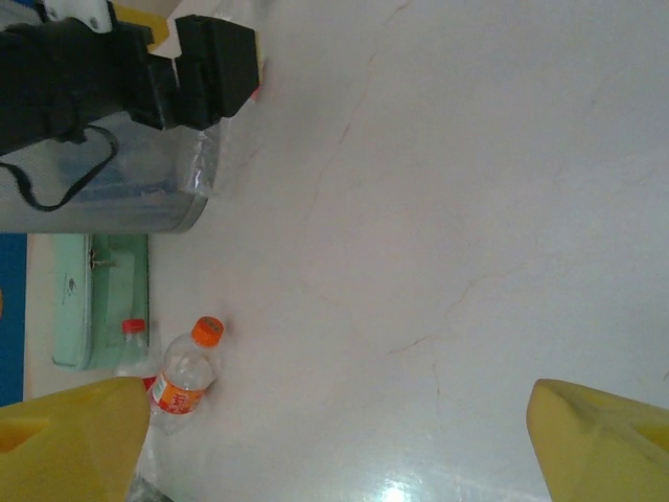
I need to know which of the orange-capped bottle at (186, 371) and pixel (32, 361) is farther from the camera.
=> Pixel (32, 361)
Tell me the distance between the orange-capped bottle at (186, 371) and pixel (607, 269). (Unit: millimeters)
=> 396 millimeters
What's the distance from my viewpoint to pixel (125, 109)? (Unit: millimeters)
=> 263 millimeters
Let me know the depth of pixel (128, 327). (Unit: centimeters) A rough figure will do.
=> 58 centimeters
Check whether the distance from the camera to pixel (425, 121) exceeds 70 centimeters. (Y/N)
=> N
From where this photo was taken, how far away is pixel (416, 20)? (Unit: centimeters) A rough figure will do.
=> 30 centimeters
